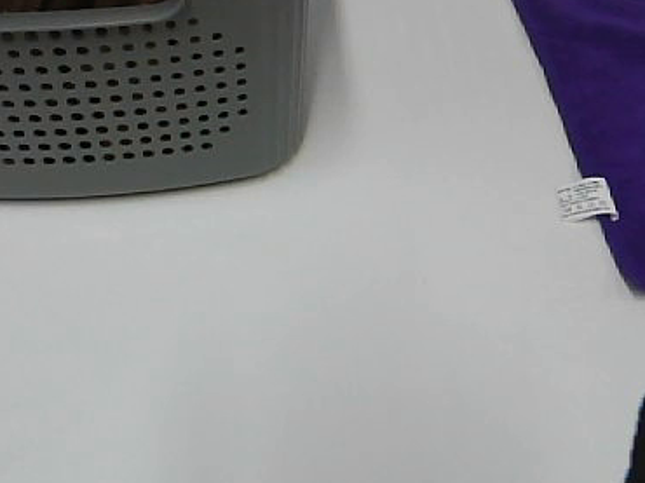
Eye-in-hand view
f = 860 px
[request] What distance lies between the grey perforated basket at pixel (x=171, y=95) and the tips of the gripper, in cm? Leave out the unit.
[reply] 31.5
